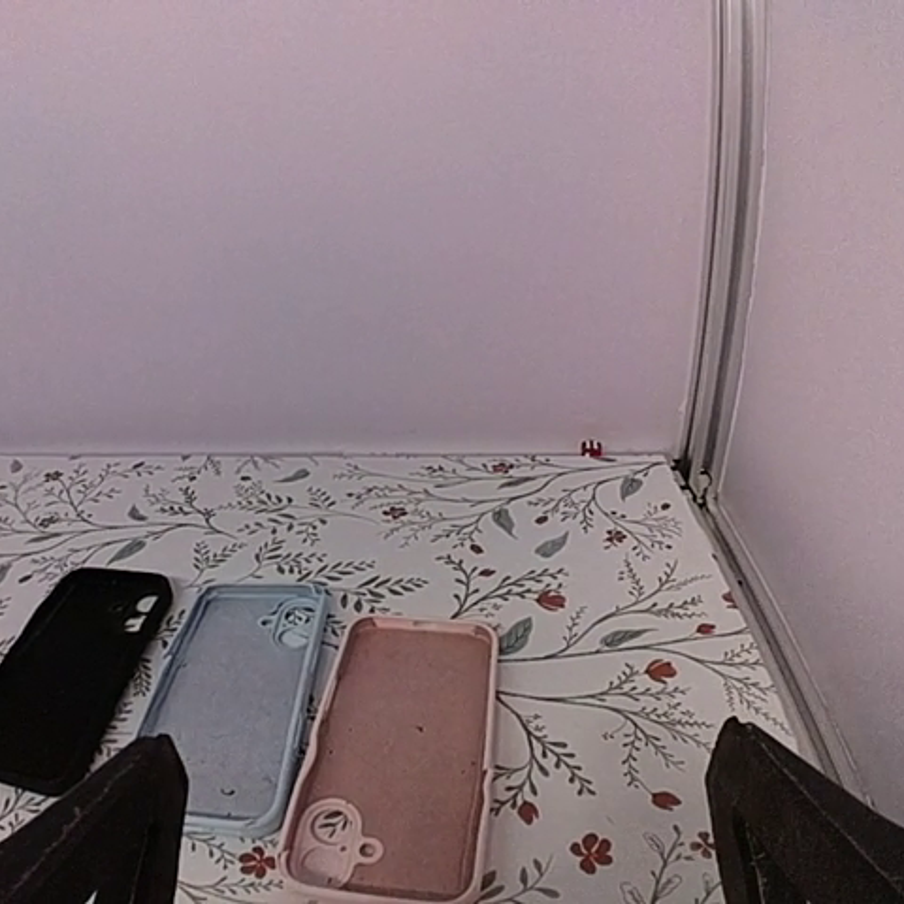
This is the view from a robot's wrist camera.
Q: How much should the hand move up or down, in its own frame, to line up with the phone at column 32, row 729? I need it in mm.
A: down by 137mm
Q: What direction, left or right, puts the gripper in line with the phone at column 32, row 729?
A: left
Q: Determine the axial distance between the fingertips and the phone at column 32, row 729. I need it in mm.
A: 102mm
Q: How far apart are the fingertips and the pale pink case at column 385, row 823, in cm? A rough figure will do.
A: 16cm
